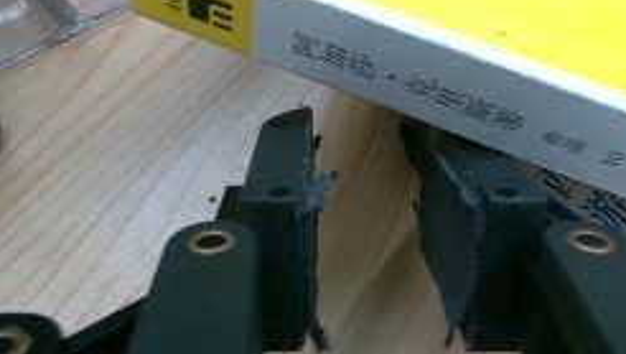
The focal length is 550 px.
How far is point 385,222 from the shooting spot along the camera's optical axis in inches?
5.57

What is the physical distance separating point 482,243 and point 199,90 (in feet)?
0.359

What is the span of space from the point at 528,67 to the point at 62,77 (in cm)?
14.0

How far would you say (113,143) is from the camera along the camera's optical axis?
15.5 cm

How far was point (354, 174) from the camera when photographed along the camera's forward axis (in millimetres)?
150

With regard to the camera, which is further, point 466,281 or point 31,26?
point 31,26

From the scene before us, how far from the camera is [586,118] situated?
81mm

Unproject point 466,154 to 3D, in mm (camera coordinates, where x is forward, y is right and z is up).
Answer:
(91, 26, 4)

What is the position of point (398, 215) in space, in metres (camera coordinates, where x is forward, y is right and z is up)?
(0.143, 0.022, -0.010)

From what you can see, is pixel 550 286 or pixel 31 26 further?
pixel 31 26

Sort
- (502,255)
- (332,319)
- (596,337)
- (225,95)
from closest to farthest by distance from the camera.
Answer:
(596,337)
(502,255)
(332,319)
(225,95)

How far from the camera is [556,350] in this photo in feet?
0.243

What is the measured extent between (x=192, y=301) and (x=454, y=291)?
0.047 metres

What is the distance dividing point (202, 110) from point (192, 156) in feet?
0.054

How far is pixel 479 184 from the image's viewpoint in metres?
0.083

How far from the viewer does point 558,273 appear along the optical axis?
0.070 metres

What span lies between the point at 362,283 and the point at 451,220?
4.8 cm

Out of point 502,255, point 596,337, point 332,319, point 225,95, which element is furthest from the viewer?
point 225,95

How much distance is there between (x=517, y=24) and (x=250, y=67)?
101 millimetres

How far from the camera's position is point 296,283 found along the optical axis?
7.9cm

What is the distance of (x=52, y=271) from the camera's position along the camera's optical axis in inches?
5.31

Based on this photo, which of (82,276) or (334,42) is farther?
(82,276)

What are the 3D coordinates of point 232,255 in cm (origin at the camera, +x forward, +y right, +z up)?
(7.0, -1.0, -1.0)
